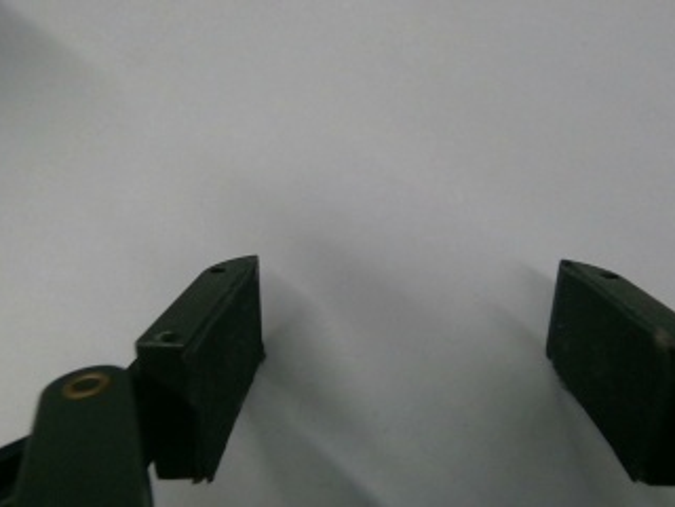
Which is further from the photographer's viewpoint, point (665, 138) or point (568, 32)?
point (568, 32)

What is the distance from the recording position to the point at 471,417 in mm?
99

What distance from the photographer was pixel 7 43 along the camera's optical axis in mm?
162

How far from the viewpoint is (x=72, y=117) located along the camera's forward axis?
0.14 metres

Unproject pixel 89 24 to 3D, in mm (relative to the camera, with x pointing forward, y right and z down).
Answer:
(167, -88, -82)

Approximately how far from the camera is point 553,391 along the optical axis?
0.330ft

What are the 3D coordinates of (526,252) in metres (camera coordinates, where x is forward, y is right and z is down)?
(0.118, 0.050, 0.000)

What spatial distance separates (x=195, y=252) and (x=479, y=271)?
0.07m

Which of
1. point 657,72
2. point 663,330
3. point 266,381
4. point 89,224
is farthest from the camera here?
point 657,72

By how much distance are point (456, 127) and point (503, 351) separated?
71mm

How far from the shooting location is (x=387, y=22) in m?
0.17

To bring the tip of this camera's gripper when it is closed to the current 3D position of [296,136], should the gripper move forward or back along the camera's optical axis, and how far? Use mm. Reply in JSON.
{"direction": "forward", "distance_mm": 27}

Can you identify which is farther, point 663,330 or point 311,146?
point 311,146

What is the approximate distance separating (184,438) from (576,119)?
14.1 cm

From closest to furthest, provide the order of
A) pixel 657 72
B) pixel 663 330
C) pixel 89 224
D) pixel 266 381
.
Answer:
pixel 663 330
pixel 266 381
pixel 89 224
pixel 657 72

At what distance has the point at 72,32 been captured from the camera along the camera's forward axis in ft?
0.54

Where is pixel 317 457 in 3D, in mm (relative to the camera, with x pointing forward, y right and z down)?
(96, -4, 42)

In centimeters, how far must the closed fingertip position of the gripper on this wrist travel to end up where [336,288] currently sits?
1.5

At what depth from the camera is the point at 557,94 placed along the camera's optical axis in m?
0.15

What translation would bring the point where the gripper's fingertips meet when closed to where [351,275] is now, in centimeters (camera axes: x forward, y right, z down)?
(0.4, -1.1, -0.1)

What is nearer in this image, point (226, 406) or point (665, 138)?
point (226, 406)

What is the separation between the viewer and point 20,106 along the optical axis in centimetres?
14.7

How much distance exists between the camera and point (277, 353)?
107 mm

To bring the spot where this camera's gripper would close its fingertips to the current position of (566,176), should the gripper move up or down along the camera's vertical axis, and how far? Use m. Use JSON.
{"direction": "up", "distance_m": 0.029}

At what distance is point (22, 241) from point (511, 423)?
12.9cm

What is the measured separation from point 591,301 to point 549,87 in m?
0.10

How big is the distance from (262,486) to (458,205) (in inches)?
3.31
